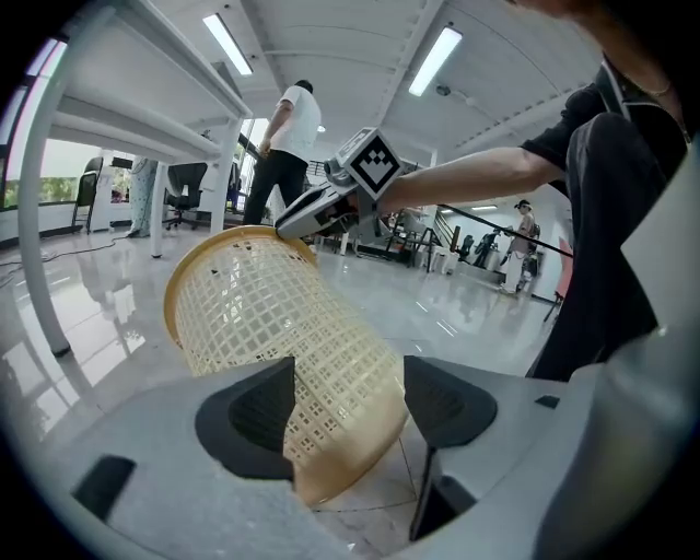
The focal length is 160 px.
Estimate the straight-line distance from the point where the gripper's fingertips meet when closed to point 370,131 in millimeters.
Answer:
229

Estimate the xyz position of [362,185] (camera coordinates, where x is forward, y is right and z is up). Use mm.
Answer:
(184, 17, 109)

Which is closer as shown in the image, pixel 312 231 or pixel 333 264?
pixel 312 231

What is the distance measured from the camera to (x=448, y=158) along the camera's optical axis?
3.131m

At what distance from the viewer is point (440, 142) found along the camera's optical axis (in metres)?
2.958

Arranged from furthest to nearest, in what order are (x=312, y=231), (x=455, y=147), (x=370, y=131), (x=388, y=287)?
(x=455, y=147), (x=388, y=287), (x=312, y=231), (x=370, y=131)

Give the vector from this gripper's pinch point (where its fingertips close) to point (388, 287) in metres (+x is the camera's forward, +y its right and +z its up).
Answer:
(1.022, 0.275, -0.028)

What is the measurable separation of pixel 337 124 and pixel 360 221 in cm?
428.1

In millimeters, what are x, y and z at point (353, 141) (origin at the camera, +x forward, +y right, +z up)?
(183, 7, 178)

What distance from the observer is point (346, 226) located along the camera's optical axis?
25.5 centimetres

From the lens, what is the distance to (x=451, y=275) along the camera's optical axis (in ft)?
9.343

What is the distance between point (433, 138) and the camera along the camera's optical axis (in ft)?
9.543

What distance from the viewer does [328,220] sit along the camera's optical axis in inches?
8.55

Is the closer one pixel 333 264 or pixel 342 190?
pixel 342 190

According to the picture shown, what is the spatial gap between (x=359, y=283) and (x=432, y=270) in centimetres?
225.6

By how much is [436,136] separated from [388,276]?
3.770m

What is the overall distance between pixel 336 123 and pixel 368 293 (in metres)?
4.039

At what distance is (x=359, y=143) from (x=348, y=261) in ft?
5.309

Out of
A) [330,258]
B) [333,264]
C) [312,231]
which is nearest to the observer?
[312,231]

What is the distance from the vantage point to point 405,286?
1264mm

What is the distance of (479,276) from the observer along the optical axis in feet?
12.120

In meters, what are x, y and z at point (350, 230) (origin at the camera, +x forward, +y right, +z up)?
(0.259, 0.003, 0.073)

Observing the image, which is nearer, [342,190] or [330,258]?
[342,190]

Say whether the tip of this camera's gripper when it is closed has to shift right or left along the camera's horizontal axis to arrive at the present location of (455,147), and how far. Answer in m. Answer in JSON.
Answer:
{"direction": "right", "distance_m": 2.553}

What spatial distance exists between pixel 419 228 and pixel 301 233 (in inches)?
92.30

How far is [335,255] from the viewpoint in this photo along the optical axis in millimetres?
2064
